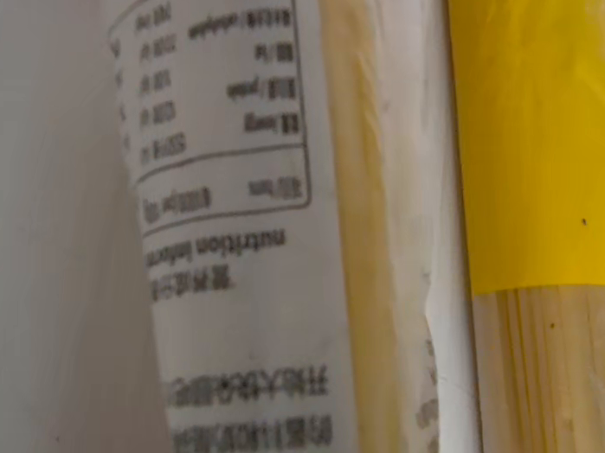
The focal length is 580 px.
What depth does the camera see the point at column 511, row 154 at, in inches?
Looks like 6.1 in.
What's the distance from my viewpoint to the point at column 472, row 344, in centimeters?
It's about 15.8 cm away.
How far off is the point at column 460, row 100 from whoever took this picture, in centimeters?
Roughly 17.1 cm.
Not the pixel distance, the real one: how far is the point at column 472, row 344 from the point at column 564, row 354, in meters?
Straight line: 0.024 m.
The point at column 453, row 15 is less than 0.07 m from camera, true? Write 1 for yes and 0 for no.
0
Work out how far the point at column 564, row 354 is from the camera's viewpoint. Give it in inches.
Around 5.6 in.
